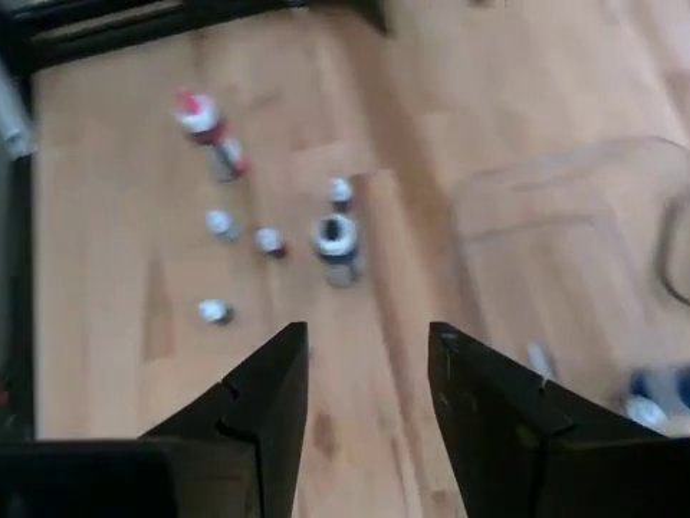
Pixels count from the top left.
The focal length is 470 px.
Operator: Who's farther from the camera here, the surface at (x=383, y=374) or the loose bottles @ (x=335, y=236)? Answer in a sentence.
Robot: Given the surface at (x=383, y=374) and the loose bottles @ (x=335, y=236), the farther one from the lens is the surface at (x=383, y=374).
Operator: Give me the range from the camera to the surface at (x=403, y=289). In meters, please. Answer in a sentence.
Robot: The picture puts the surface at (x=403, y=289) at a depth of 0.409m.
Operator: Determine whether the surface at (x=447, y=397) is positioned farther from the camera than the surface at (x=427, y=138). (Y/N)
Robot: N.
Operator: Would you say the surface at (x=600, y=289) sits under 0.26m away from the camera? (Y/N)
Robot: N.
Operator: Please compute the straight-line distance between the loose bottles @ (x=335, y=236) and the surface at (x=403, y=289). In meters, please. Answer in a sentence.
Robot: A straight line from the loose bottles @ (x=335, y=236) to the surface at (x=403, y=289) would be 0.104m long.
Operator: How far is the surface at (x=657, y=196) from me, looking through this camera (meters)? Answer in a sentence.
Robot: The surface at (x=657, y=196) appears at a camera distance of 0.417m.
